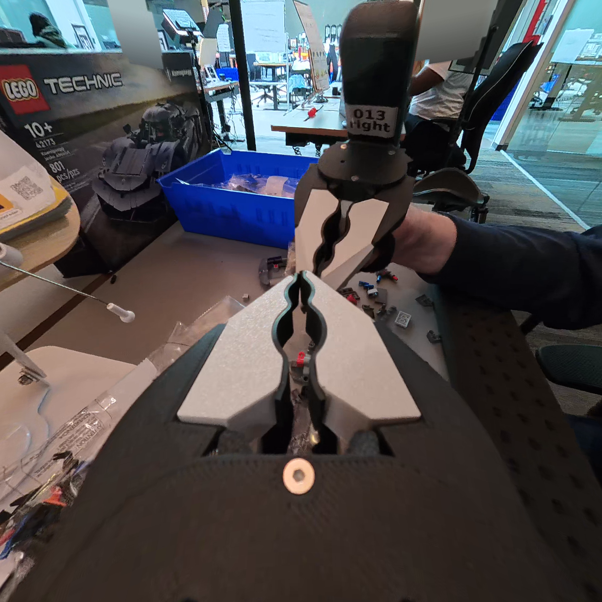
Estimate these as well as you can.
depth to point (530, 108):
3.34 m
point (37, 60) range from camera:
0.28 m
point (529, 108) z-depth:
3.35 m
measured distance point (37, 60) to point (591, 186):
3.91 m
